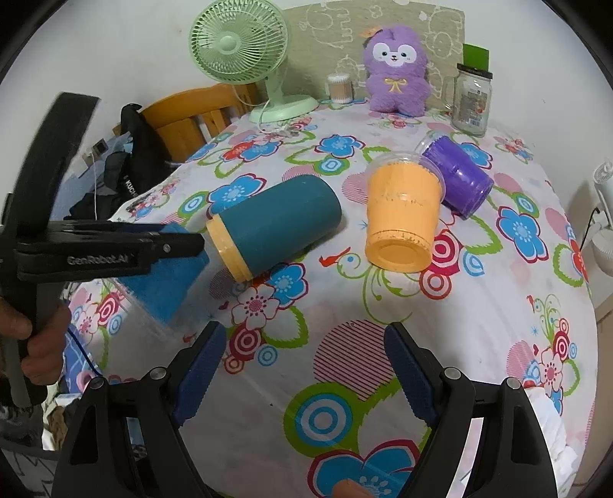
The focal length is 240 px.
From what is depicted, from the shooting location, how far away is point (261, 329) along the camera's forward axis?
179 millimetres

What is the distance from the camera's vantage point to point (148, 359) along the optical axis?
0.176 meters

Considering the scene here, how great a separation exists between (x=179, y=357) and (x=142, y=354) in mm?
158

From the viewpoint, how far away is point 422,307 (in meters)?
0.165

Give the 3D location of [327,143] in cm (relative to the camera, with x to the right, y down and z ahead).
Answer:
(3.6, -19.1, 34.4)

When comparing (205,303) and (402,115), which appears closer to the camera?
(205,303)

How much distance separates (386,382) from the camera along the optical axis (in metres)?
0.139

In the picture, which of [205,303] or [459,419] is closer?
[459,419]

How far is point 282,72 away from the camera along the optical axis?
435mm

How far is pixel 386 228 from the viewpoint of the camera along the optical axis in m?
0.155

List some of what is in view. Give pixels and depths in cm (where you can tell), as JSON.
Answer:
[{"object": "glass jar", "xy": [471, 99]}, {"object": "wooden chair", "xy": [191, 115], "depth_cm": 65.3}, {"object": "green fan", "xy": [245, 49]}, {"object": "cotton swab tub", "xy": [339, 88], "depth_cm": 44.3}, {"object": "purple plush toy", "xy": [396, 72], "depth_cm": 32.4}, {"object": "purple cup", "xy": [458, 178], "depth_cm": 18.2}]

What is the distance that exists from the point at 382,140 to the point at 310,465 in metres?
0.411

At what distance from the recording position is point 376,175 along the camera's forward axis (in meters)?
0.180

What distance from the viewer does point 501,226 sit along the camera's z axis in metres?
0.192

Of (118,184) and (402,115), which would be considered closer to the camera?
(402,115)

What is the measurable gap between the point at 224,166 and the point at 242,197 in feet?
0.400

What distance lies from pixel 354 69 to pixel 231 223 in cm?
53.7

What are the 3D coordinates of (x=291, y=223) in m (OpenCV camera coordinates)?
(-0.010, -0.030, 0.184)
